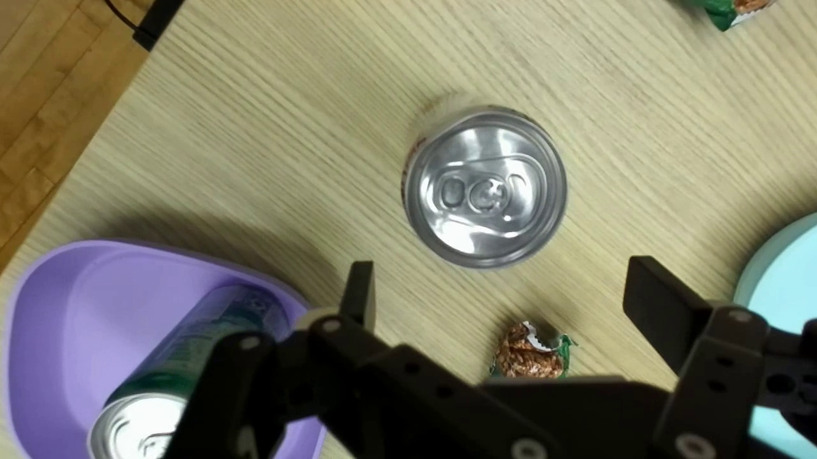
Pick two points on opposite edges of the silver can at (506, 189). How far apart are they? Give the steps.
Real size ≈ 5.6 cm
Edges: (403, 175), (566, 198)
Apparent size = sqrt((566 - 403)^2 + (198 - 175)^2) = 165 px
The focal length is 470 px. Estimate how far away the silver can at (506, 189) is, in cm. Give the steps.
Distance = focal length * real size / apparent size = 470 * 5.6 / 165 = 16.0 cm
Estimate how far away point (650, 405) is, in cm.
8.9
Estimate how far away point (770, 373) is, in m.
0.113
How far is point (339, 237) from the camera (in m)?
0.270
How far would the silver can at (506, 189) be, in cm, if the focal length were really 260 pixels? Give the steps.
Distance = focal length * real size / apparent size = 260 * 5.6 / 165 = 8.8 cm
